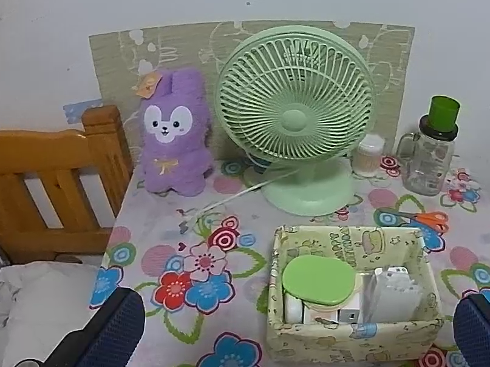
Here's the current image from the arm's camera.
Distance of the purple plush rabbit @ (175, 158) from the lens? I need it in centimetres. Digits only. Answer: 63.0
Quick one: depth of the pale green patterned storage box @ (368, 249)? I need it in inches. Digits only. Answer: 20.0
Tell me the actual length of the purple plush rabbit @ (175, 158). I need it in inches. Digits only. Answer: 8.7
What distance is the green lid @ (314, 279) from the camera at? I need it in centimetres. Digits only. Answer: 47.2
